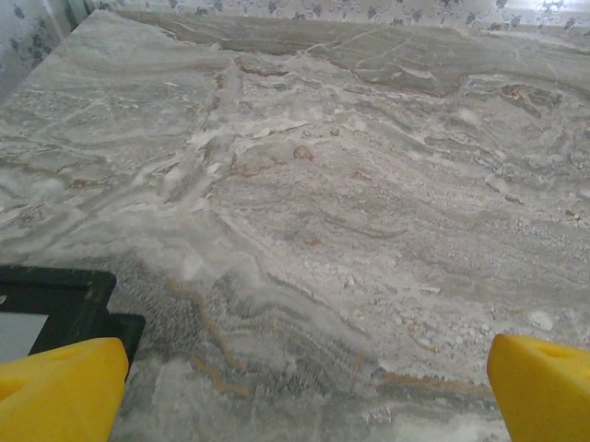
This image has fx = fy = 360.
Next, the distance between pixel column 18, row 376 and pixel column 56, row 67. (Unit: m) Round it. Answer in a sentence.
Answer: Measured point to point, pixel column 18, row 376 and pixel column 56, row 67 are 0.33 metres apart.
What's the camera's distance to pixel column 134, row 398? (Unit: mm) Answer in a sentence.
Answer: The depth of pixel column 134, row 398 is 149 millimetres.
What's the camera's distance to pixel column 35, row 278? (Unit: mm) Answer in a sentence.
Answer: The depth of pixel column 35, row 278 is 134 millimetres.
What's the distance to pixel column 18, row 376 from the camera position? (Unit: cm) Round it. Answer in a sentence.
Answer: Measured from the camera, pixel column 18, row 376 is 7 centimetres away.
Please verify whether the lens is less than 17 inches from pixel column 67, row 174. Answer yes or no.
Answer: Yes
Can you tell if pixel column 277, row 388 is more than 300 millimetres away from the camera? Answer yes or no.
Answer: No
